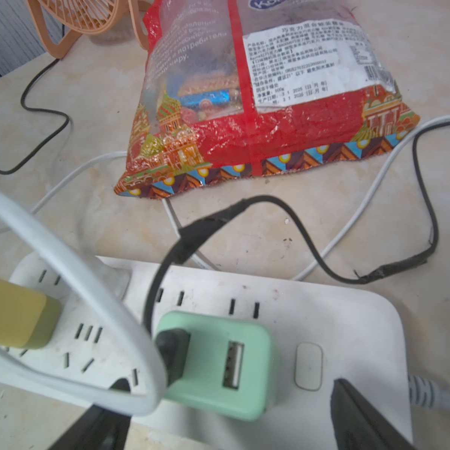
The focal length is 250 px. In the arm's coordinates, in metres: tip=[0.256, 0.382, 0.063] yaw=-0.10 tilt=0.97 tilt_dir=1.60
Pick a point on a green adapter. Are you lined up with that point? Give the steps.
Green adapter: pixel (227, 381)
Going straight down, the gripper lands at: (234, 379)
Error right in the picture: about 0.002 m
Error up in the picture: about -0.001 m
Picture right, in the arm's axes = (cos(yaw), sin(yaw)) = (cos(-0.10), sin(-0.10)) = (0.995, -0.100)
Picture up, in the arm's axes = (-sin(yaw), cos(yaw)) = (0.100, 0.995)
Move = error right * picture right + error up * picture up = 0.002 * (0.995, -0.100) + (-0.001) * (0.100, 0.995) = (0.002, -0.001) m
Target = tip + move = (0.256, 0.382) + (0.002, -0.001) = (0.258, 0.381) m
Distance to move = sqrt(0.002^2 + (-0.001)^2) = 0.002 m
Lined up (within 0.02 m)? 0.002 < 0.02, so yes
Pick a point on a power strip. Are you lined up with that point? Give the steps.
Power strip: pixel (345, 319)
Going straight down, the gripper lands at: (234, 379)
Error right in the picture: about 0.048 m
Error up in the picture: about 0.023 m
Picture right, in the arm's axes = (cos(yaw), sin(yaw)) = (cos(-0.10), sin(-0.10)) = (0.995, -0.100)
Picture up, in the arm's axes = (-sin(yaw), cos(yaw)) = (0.100, 0.995)
Move = error right * picture right + error up * picture up = 0.048 * (0.995, -0.100) + 0.023 * (0.100, 0.995) = (0.050, 0.018) m
Target = tip + move = (0.256, 0.382) + (0.050, 0.018) = (0.306, 0.400) m
Distance to move = sqrt(0.050^2 + 0.018^2) = 0.053 m
Lined up (within 0.02 m)? 0.053 >= 0.02, so no
